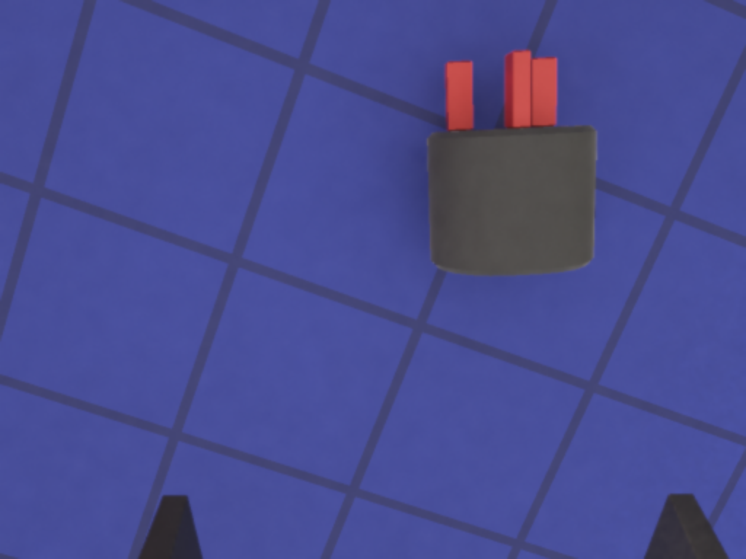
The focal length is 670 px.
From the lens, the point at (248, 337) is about 19.5 centimetres away.
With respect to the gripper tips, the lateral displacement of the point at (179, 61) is 6.1 centimetres left.
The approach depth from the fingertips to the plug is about 6.2 centimetres.
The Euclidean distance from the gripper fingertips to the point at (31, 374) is 13.0 centimetres.
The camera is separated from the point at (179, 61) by 17.8 centimetres.
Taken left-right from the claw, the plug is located 2.2 centimetres right.
